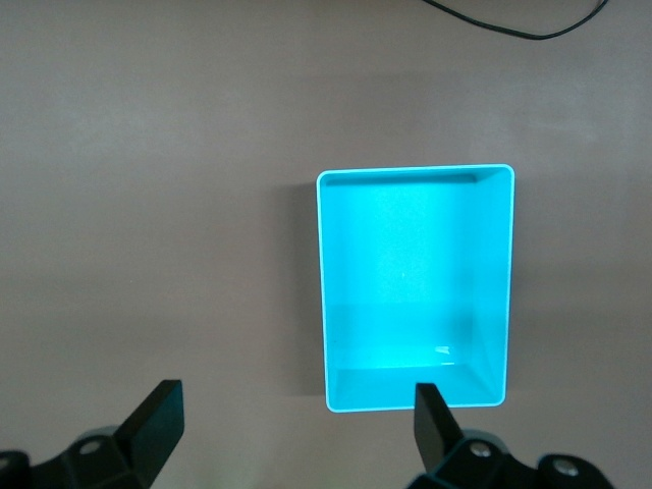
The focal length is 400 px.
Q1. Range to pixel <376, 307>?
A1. approximately 24.0 in

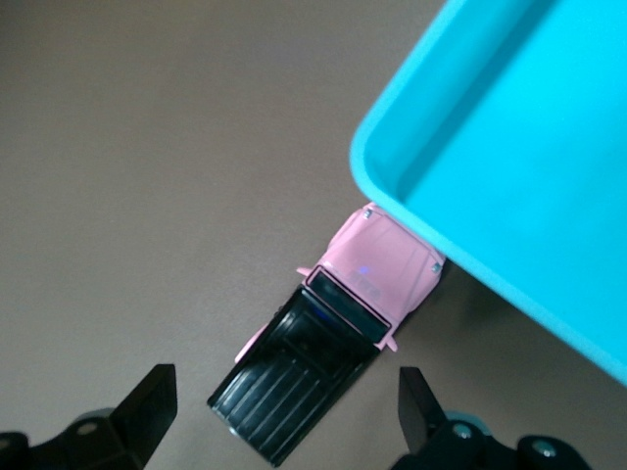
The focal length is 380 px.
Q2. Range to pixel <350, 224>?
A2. approximately 6.5 in

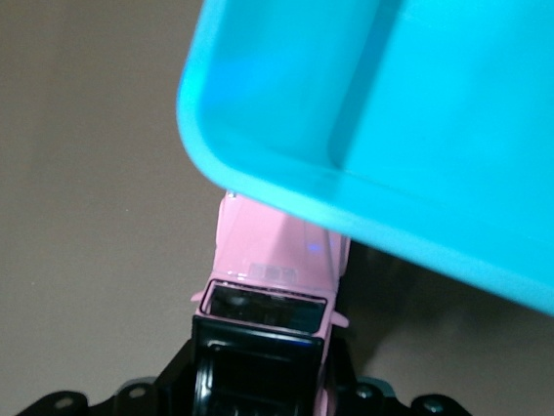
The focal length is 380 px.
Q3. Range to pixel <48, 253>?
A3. approximately 7.8 in

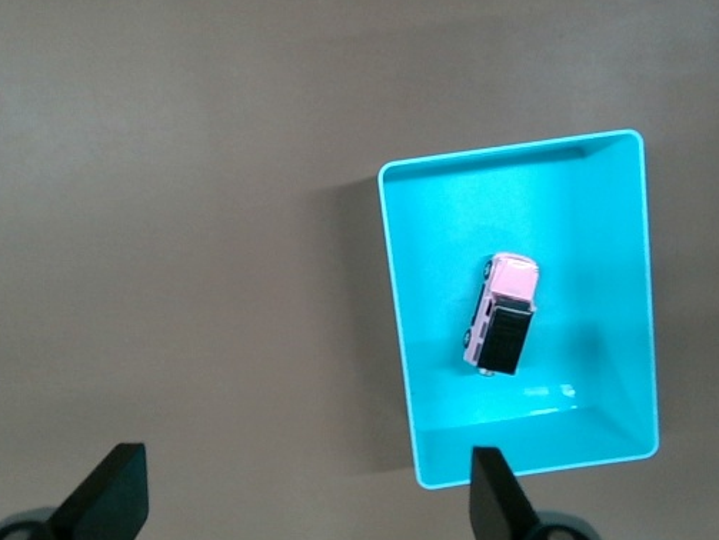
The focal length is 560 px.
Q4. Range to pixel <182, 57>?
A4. approximately 22.1 in

